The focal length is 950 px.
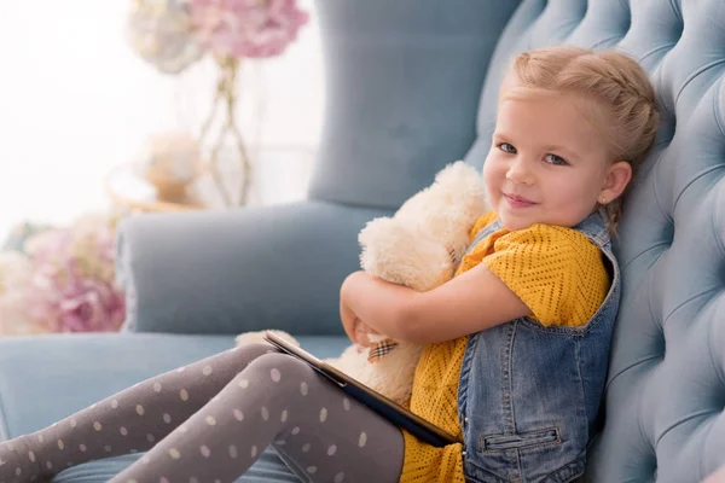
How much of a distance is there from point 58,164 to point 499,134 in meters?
1.86

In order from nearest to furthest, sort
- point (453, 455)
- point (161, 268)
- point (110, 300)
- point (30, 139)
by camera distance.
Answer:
point (453, 455), point (161, 268), point (110, 300), point (30, 139)

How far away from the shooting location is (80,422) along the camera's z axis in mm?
1169

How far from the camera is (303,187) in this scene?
9.44 ft

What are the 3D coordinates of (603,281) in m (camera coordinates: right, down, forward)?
(0.29, 0.05, 1.15)

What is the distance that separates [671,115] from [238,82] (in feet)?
5.88

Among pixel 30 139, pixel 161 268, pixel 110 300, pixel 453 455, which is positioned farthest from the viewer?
pixel 30 139

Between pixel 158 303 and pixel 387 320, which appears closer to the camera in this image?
pixel 387 320

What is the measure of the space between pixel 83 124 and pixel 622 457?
2046mm

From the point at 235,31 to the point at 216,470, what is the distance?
1418 mm

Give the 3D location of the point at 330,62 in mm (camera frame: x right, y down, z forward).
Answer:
(-65, -364, 1922)

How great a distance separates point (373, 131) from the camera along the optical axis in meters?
1.86

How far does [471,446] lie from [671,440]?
0.77 feet

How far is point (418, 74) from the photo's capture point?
6.04 ft

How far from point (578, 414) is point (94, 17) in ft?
6.52

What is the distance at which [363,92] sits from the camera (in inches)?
73.6

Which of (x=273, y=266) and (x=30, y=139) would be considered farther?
(x=30, y=139)

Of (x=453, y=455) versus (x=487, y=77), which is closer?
(x=453, y=455)

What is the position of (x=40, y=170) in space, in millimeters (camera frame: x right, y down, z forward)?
(-921, -202, 2705)

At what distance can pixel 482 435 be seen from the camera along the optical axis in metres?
1.13

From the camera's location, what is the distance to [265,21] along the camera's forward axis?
87.1 inches

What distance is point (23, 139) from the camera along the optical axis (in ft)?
8.71

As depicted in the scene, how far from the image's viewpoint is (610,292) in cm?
114
